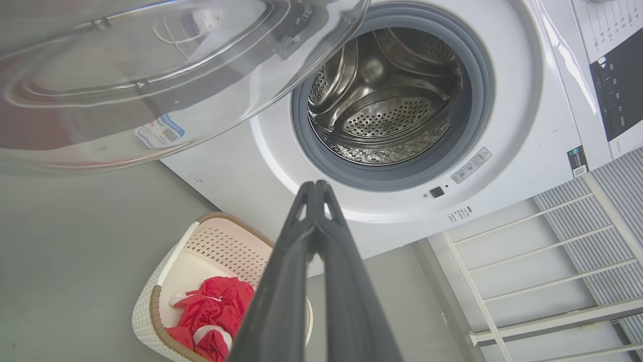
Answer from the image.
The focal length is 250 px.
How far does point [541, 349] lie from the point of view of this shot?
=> Roughly 1.382 meters
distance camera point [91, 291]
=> Roughly 0.392 meters
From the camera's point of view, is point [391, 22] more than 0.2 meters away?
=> Yes
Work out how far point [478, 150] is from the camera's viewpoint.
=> Roughly 0.453 meters
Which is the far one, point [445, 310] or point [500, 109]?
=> Point [445, 310]
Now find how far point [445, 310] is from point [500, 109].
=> Roughly 1.660 meters
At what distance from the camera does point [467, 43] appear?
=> Roughly 0.357 meters
